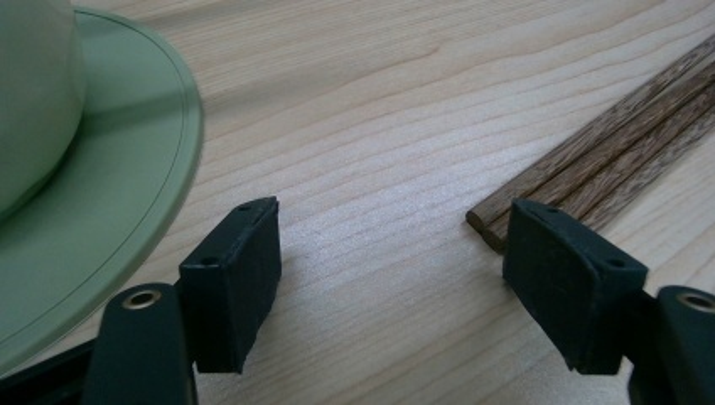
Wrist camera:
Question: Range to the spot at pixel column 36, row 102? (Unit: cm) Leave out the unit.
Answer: 8.7

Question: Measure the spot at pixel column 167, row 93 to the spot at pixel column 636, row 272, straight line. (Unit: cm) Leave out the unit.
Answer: 14.6

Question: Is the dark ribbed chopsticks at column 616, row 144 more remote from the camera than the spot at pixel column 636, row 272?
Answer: Yes.

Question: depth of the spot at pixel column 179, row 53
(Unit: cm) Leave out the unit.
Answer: 15.1

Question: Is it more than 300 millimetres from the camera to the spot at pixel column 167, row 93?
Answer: No.

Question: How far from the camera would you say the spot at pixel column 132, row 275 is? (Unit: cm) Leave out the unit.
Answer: 10.3

